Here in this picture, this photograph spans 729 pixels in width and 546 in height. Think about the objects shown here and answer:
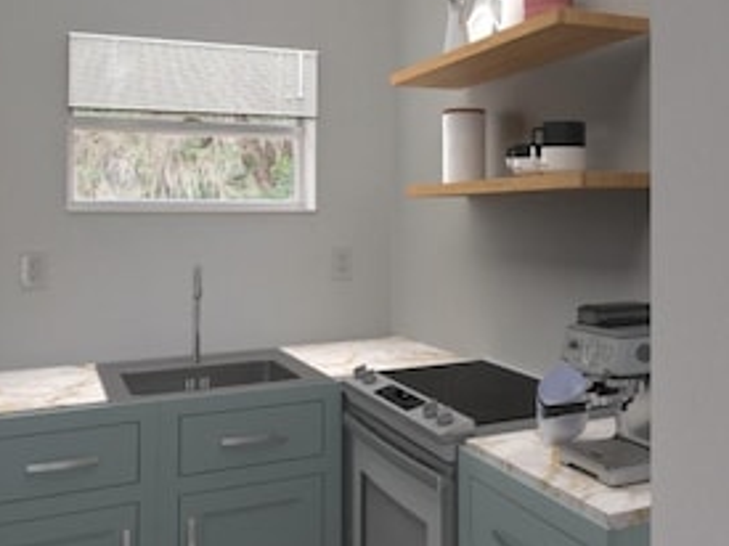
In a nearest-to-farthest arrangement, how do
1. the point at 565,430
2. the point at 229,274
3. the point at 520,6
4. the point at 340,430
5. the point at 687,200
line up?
the point at 687,200 → the point at 565,430 → the point at 520,6 → the point at 340,430 → the point at 229,274

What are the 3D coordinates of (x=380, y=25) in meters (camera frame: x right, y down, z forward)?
(0.07, -1.02, 3.10)

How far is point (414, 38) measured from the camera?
300cm

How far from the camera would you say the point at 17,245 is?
8.89ft

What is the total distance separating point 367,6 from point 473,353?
1.44m

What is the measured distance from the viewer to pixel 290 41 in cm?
296

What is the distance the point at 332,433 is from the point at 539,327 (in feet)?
2.32

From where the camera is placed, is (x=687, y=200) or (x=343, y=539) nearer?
(x=687, y=200)

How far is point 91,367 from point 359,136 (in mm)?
1289

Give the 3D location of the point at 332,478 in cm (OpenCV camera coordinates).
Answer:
(-9, 61, 247)

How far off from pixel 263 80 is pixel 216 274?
2.47ft

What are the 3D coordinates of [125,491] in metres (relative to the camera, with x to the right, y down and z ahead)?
(-0.65, 0.59, 2.28)

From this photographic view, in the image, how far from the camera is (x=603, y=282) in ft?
6.95

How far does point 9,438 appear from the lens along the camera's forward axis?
216cm

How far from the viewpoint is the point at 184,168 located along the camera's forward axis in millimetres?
2936

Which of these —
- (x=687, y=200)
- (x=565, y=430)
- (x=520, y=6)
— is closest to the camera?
(x=687, y=200)

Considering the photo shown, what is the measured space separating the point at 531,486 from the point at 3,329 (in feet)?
6.22

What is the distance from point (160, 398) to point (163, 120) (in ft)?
3.51

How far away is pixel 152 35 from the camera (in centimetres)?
278

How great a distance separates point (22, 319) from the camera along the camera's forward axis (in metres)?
2.73

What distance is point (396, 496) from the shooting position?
211cm

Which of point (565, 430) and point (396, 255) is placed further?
point (396, 255)

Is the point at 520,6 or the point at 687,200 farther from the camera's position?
the point at 520,6
